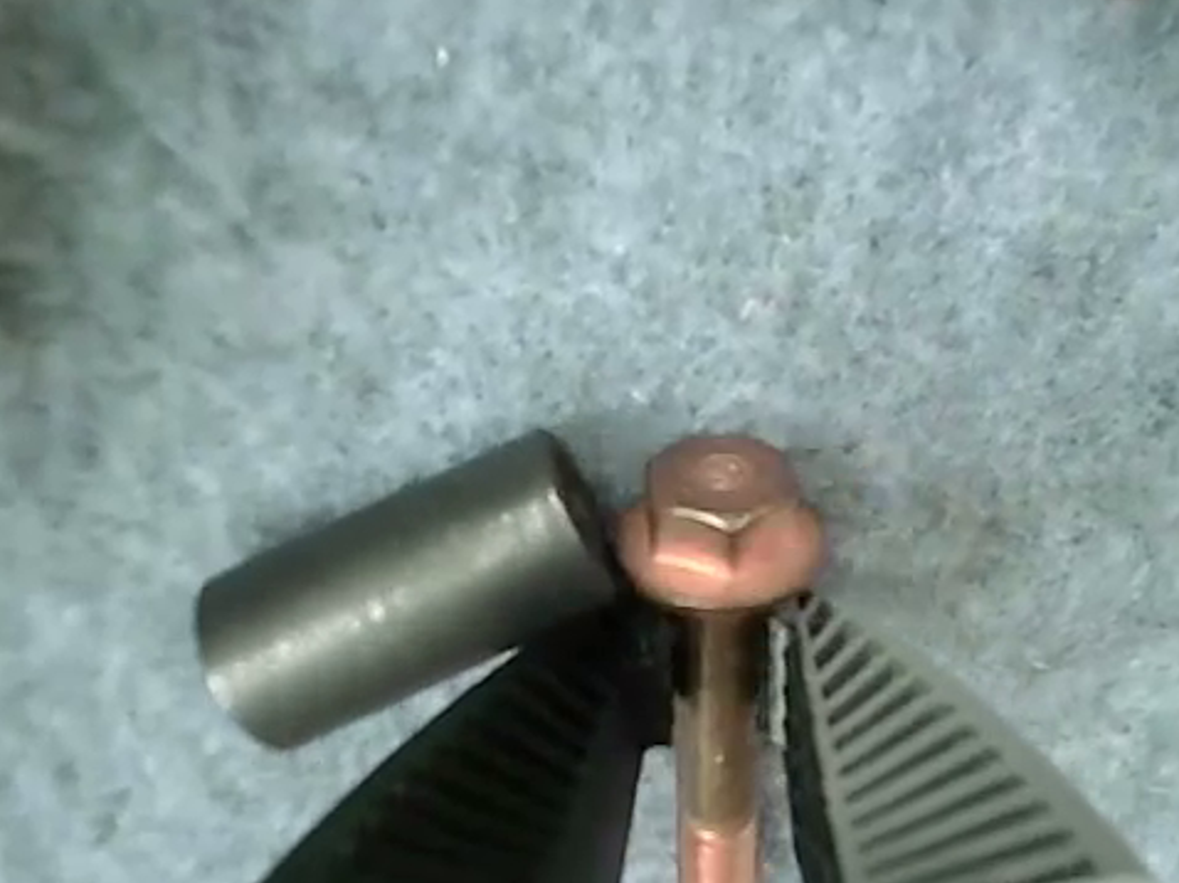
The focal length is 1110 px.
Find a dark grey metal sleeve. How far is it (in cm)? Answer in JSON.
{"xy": [395, 590], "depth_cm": 9.6}
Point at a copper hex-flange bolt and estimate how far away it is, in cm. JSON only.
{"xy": [711, 701], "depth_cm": 11.6}
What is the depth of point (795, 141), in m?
0.100
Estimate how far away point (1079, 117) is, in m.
0.105
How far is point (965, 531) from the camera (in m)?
0.126
